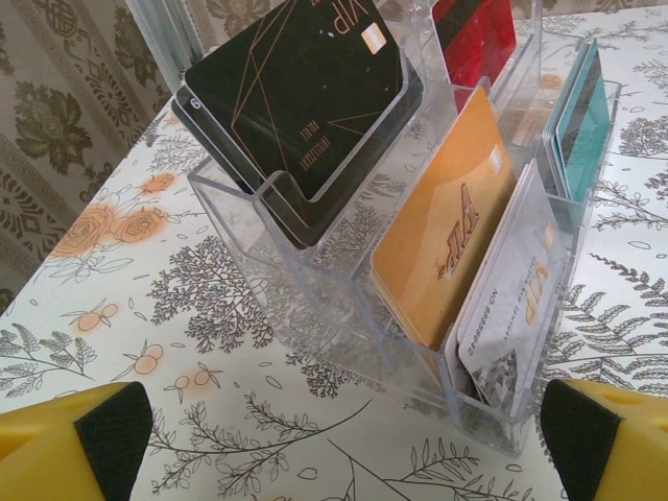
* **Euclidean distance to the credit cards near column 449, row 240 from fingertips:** 59 millimeters
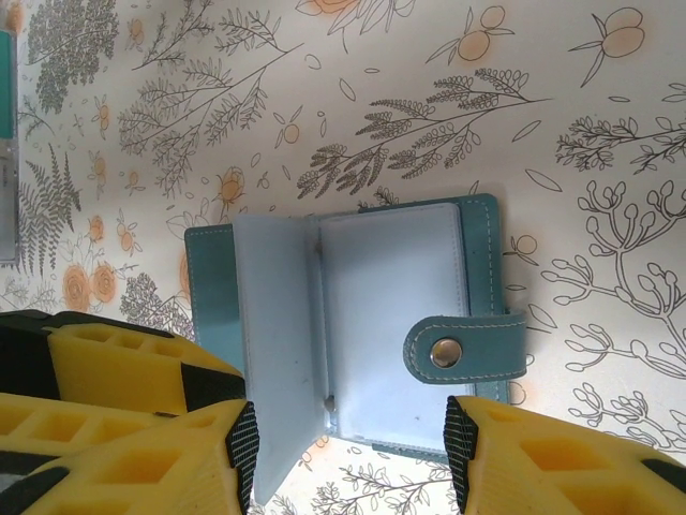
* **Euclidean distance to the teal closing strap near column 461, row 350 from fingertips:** 49 millimeters
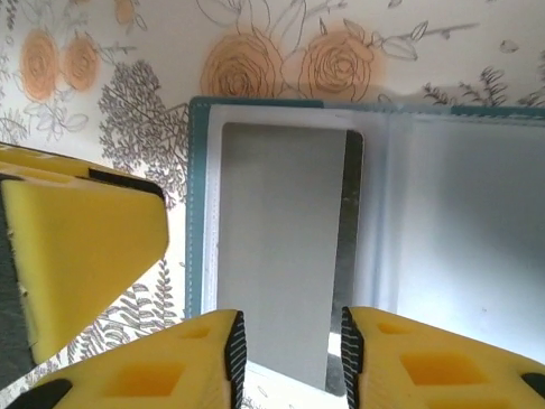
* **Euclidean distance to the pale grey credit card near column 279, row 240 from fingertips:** 63 millimeters
